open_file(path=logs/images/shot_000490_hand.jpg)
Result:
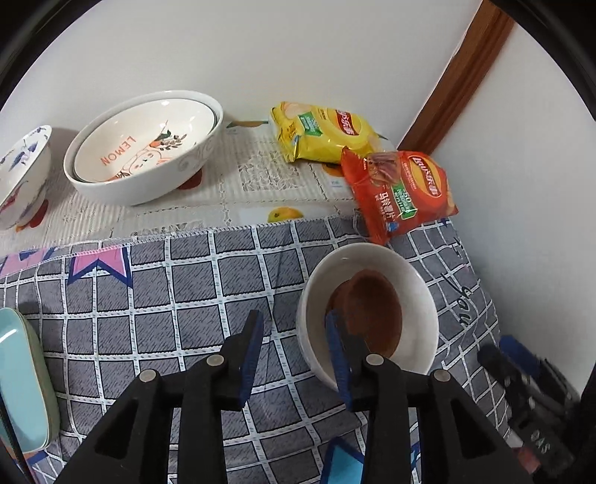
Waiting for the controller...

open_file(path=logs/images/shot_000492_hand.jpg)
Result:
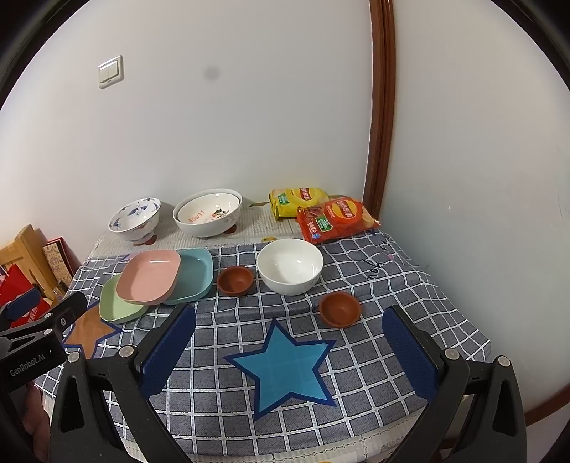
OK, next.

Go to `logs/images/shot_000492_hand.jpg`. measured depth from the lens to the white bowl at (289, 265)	43.8 cm
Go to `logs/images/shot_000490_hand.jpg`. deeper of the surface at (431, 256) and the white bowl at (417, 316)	the surface at (431, 256)
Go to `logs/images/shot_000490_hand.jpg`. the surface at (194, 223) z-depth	20.2 cm
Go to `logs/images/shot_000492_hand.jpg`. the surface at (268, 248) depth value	42.9 cm
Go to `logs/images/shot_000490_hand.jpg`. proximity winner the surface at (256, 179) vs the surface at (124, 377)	the surface at (124, 377)
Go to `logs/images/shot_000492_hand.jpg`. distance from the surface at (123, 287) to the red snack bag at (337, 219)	49.9 cm
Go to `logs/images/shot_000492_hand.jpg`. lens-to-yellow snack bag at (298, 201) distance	59.5 cm
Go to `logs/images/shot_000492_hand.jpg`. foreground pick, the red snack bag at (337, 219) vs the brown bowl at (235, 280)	the brown bowl
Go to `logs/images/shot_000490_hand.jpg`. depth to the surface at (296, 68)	25.9 cm
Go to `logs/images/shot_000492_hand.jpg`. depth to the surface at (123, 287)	34.6 cm
